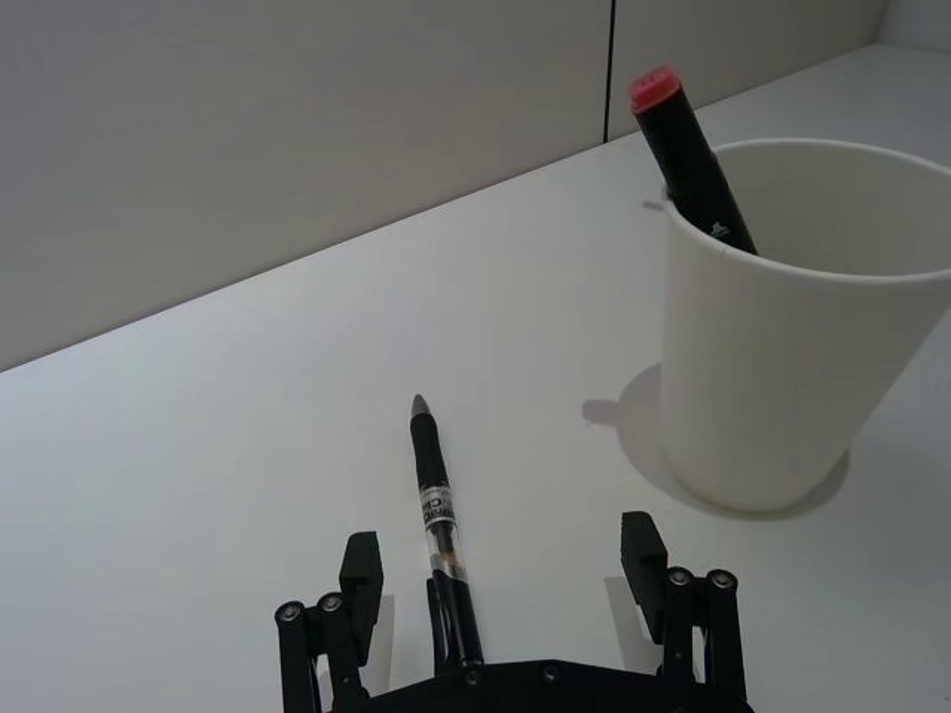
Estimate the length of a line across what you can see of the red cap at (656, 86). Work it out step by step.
Real size ≈ 1.3 cm
Edges: (631, 100), (675, 76)
Apparent size = √((675 − 631)² + (100 − 76)²) = 50 px
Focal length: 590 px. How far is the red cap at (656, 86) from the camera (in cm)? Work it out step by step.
Depth = focal length × real size ÷ apparent size = 590 × 1.3 ÷ 50 = 15.3 cm
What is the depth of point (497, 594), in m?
0.214
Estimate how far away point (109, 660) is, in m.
0.203
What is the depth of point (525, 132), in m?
0.449
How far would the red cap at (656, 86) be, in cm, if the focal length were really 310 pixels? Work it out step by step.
Depth = focal length × real size ÷ apparent size = 310 × 1.3 ÷ 50 = 8.1 cm
